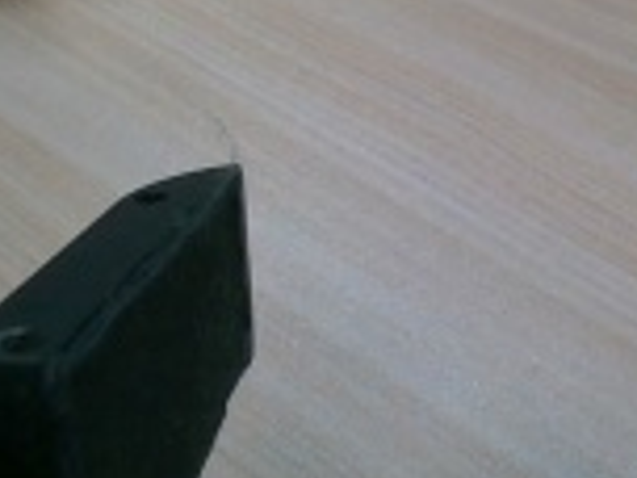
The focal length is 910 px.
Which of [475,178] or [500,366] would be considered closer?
[500,366]

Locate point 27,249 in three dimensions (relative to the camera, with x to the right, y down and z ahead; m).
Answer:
(-0.047, 0.001, 0.165)

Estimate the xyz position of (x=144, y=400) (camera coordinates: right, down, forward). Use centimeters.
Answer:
(-1.4, 1.3, 8.1)

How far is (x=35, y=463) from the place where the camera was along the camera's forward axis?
7.1cm

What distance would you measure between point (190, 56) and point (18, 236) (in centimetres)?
4.9

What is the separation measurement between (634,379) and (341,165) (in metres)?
0.065

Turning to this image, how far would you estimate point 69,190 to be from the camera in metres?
0.172

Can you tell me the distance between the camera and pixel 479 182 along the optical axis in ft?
0.536

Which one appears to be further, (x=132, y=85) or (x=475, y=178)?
(x=132, y=85)

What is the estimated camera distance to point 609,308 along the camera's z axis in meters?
0.145

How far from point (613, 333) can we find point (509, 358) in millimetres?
18

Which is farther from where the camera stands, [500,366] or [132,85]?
[132,85]

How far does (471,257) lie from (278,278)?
0.105 ft

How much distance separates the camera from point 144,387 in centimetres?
8.1

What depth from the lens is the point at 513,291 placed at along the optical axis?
14.9 centimetres

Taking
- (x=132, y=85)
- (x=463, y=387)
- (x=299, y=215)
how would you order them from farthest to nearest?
(x=132, y=85), (x=299, y=215), (x=463, y=387)

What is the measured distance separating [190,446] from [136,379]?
1.5 centimetres

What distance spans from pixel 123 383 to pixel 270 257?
82mm

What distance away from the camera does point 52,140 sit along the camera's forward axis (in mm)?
179

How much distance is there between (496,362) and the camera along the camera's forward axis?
5.59 inches

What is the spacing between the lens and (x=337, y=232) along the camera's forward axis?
0.525 ft

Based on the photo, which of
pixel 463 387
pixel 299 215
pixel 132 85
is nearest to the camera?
pixel 463 387

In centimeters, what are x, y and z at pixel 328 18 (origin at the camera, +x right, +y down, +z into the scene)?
(0.3, -4.7, 19.4)
